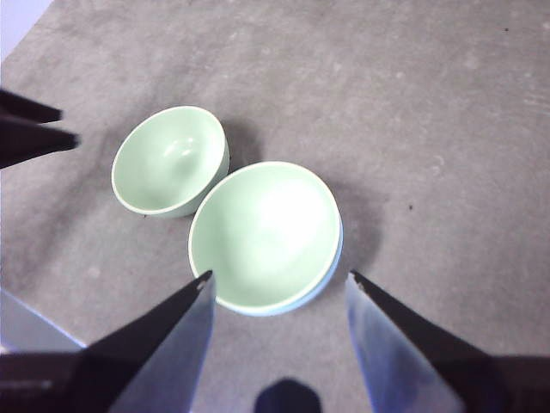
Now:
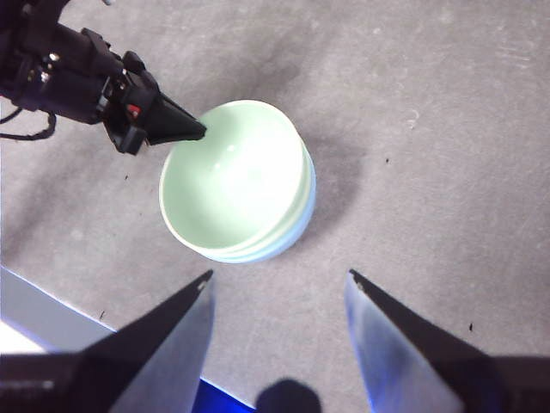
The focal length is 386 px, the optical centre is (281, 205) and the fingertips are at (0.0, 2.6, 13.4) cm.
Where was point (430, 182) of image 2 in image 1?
[456, 233]
